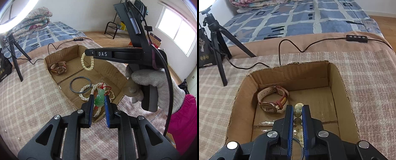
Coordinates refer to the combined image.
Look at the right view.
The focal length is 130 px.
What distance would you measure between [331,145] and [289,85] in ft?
0.646

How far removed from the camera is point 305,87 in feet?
0.854

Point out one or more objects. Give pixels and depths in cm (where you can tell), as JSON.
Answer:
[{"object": "watch", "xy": [271, 97], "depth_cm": 26.3}, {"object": "cream bead bracelet", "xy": [298, 113]}, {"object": "tripod", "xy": [219, 53], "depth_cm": 30.7}, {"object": "remote", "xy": [356, 38], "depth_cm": 35.2}]

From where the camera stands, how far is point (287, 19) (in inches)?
24.29

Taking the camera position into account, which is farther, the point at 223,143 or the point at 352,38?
the point at 352,38

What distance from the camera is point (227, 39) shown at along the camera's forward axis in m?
0.542

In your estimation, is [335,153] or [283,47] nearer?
[335,153]

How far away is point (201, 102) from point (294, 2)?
2.876 feet

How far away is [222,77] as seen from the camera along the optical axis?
32.9cm

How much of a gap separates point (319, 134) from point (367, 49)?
0.324 m

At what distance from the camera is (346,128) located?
0.541 ft

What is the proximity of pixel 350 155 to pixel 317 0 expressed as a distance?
3.140 feet

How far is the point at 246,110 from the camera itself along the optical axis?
221mm

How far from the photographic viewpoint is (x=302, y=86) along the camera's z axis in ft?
0.855

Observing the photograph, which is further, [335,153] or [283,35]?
[283,35]

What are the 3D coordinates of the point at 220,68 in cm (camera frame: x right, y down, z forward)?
(-21.4, -3.1, 32.1)

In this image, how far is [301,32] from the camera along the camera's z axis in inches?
18.77

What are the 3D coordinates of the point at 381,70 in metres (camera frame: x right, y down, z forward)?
(0.194, -0.019, 0.257)
